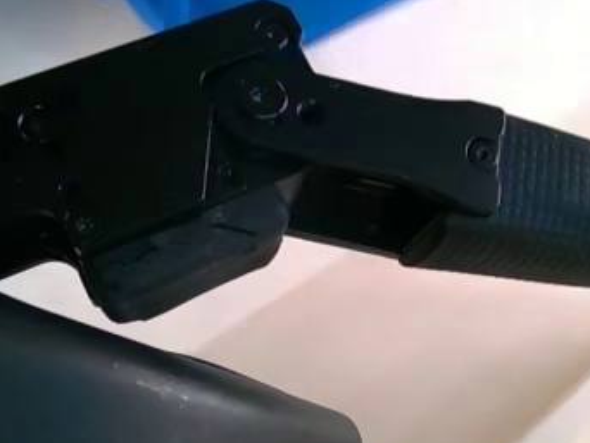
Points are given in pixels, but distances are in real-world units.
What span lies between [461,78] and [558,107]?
186mm

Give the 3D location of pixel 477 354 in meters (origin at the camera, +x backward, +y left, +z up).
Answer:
(-0.703, -0.191, -0.140)

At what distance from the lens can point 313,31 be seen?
0.735 ft

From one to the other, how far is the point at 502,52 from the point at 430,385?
14.43 inches

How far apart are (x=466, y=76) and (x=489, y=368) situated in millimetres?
352

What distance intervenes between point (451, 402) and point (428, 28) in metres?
0.430

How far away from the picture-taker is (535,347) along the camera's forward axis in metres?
0.701

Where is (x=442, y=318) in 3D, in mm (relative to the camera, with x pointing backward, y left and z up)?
(-712, -156, -103)

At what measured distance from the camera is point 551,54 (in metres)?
0.521

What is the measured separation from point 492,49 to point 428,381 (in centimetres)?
37.1

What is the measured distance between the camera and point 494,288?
0.714 meters

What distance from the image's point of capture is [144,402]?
67 mm

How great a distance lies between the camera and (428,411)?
2.278ft

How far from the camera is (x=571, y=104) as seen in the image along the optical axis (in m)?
0.625

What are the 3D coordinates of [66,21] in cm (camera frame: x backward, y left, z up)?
(-27.0, 8.9, 7.8)

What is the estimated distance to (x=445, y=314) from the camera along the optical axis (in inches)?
28.04

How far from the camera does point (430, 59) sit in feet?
1.406
